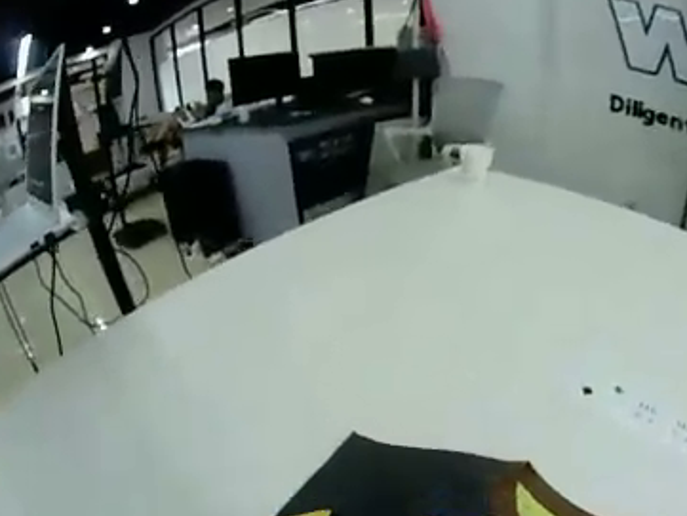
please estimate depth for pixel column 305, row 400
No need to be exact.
Depth: 12 inches.

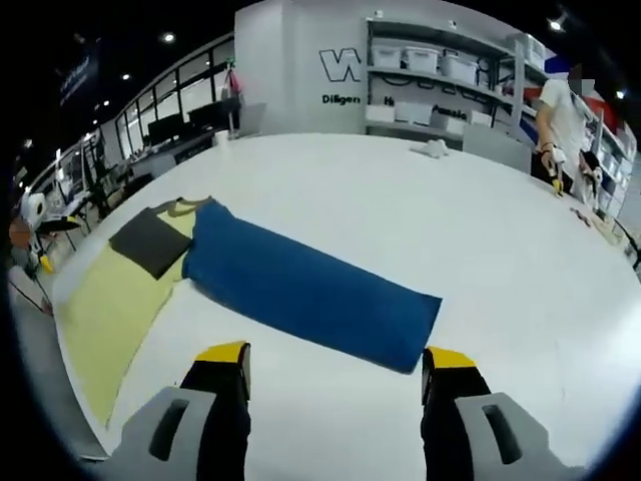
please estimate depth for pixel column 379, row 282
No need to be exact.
Depth: 9 inches.

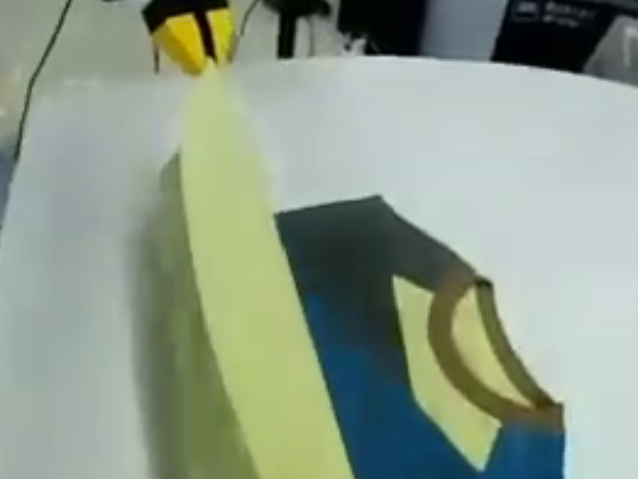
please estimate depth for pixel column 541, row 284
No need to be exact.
Depth: 16 inches.

